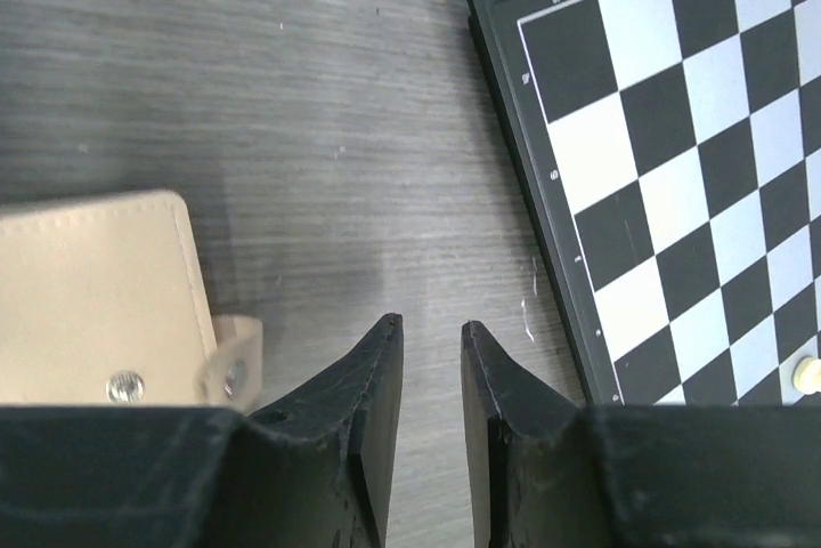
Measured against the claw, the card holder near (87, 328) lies left.
